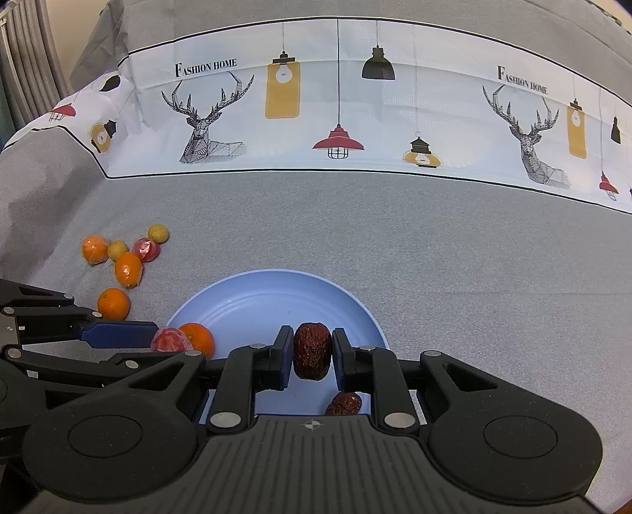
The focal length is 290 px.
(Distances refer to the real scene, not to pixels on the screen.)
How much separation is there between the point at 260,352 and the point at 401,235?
0.273m

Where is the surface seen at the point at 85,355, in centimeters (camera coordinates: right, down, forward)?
(-24.6, 9.7, 23.8)

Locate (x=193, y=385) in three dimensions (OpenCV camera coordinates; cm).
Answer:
(-3.3, 3.3, 7.2)

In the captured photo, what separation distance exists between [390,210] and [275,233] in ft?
0.479

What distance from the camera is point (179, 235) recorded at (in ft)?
1.152

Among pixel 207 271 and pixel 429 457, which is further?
pixel 207 271

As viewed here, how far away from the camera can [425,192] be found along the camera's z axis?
1.256 ft

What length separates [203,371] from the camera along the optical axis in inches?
3.17

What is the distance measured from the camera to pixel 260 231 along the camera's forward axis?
347 mm

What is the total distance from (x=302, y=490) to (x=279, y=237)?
312mm

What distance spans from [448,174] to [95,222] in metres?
0.561

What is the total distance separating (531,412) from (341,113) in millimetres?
502

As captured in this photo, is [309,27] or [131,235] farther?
[309,27]

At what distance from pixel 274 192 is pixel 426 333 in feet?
0.871

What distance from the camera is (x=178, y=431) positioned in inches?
1.97

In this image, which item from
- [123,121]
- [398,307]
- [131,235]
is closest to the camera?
[398,307]

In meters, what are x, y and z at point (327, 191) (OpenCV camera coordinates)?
(0.017, -0.099, 0.389)

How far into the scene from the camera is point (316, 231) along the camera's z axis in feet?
1.125

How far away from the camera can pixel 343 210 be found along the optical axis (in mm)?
363

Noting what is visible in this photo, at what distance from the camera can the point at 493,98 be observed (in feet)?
1.338

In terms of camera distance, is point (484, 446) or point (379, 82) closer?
point (484, 446)

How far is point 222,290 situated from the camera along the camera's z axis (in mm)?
270

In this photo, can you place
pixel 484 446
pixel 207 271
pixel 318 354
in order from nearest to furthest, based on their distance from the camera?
1. pixel 484 446
2. pixel 318 354
3. pixel 207 271
